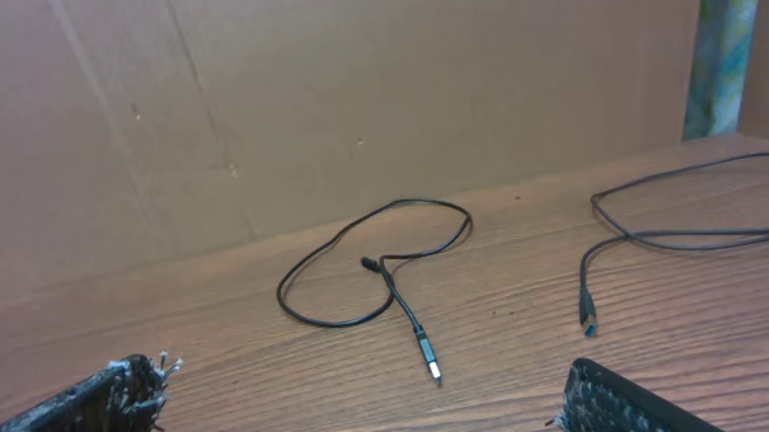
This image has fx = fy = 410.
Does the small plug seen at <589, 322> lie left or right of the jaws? right
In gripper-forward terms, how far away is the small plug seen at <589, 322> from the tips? 7.9in
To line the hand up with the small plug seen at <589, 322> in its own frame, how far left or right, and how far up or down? right: 7.1in, down: 5.5in
